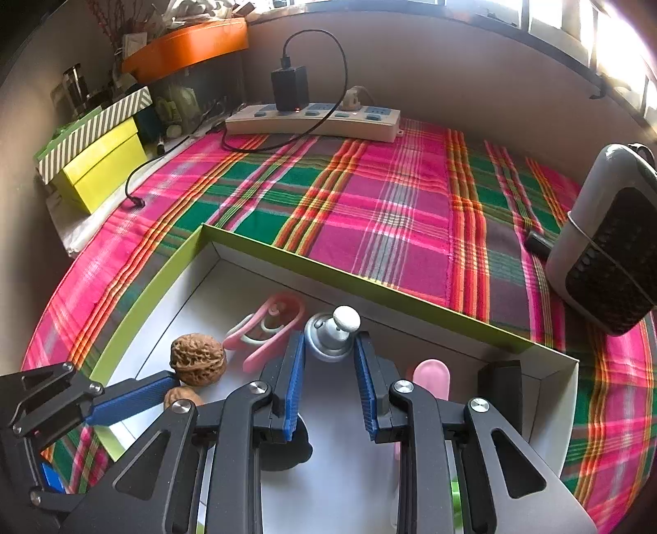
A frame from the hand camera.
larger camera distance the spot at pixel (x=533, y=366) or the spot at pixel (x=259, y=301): The spot at pixel (x=259, y=301)
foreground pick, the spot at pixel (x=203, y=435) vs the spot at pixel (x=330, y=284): The spot at pixel (x=203, y=435)
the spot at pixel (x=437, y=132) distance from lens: 0.303m
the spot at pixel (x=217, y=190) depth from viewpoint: 0.232m
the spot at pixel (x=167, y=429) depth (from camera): 0.053m
